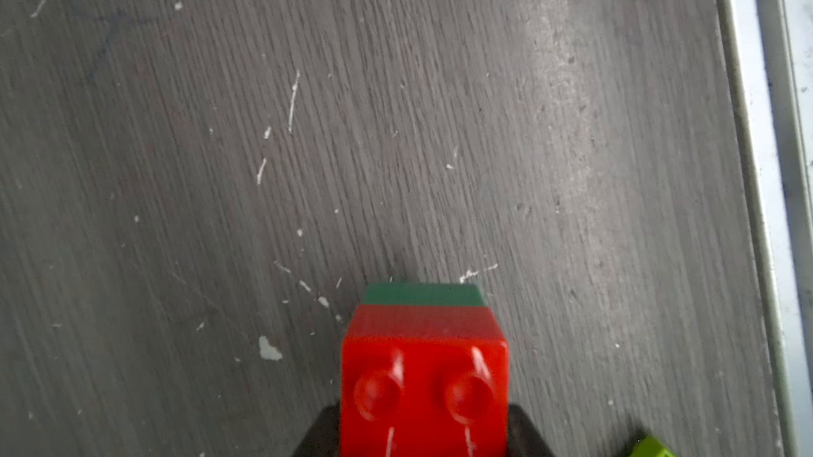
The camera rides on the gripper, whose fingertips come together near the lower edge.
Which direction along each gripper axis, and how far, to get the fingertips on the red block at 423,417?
0.2cm to the right, then 2.5cm up, then 1.5cm back
